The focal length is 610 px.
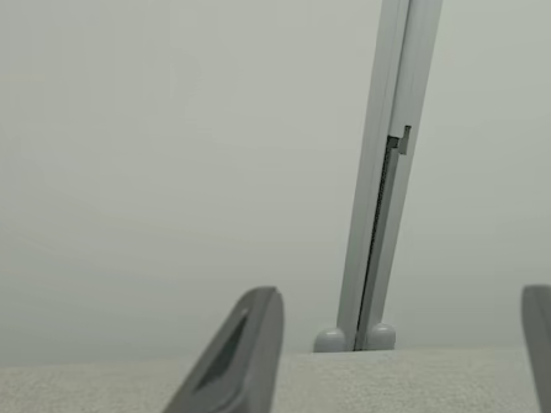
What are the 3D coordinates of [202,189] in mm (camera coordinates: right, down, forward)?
(-72, -17, 654)

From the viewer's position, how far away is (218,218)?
0.667 meters

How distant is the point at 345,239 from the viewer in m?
0.704

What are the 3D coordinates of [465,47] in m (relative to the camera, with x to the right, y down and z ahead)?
(0.210, -0.180, 0.662)

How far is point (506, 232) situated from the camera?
0.747 meters

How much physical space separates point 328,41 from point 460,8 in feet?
0.510

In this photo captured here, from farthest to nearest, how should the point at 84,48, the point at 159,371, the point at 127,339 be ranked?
the point at 127,339 → the point at 84,48 → the point at 159,371

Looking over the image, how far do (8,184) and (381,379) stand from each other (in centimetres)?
39.9

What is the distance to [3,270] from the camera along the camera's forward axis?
0.646m

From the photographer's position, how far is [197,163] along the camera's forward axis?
25.38 inches

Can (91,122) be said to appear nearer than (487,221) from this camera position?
Yes

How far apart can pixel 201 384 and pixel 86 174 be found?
571 millimetres

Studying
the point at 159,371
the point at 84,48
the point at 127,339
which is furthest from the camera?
the point at 127,339

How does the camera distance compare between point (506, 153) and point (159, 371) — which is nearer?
point (159, 371)

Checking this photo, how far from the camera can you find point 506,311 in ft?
2.574

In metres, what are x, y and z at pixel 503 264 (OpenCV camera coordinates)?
(0.297, 0.078, 0.762)

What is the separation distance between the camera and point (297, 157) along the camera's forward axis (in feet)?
2.172

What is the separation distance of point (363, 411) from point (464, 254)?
42.2 cm

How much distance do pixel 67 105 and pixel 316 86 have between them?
9.17 inches

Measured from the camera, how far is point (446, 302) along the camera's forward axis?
30.21 inches

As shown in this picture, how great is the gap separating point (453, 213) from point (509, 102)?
15.1cm

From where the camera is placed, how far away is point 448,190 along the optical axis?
716 millimetres

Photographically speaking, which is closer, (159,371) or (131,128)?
(159,371)
